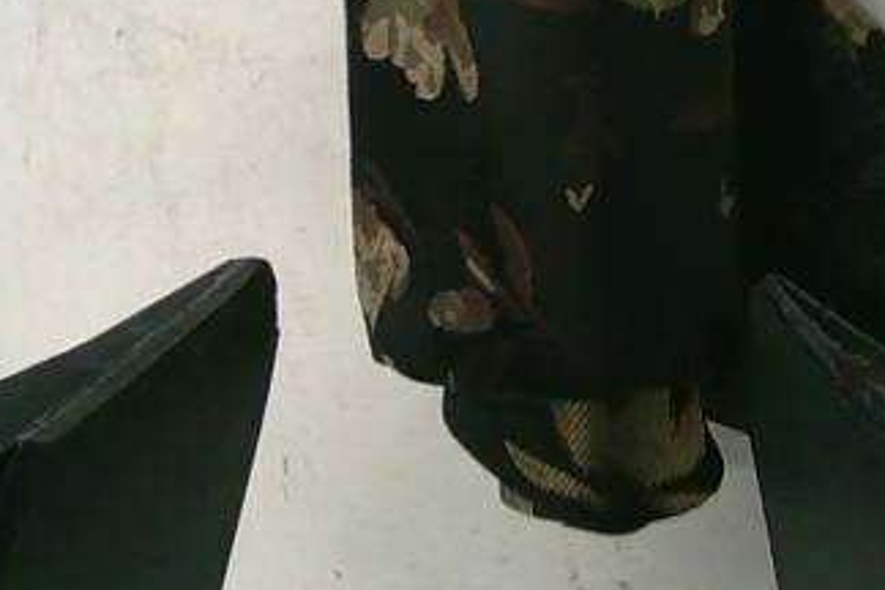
Depth-wise, along the approach, the fabric near <610, 124> lies in front of the fingers by 1.0 centimeters.
The lateral correction needed for the fabric near <610, 124> is to the right.
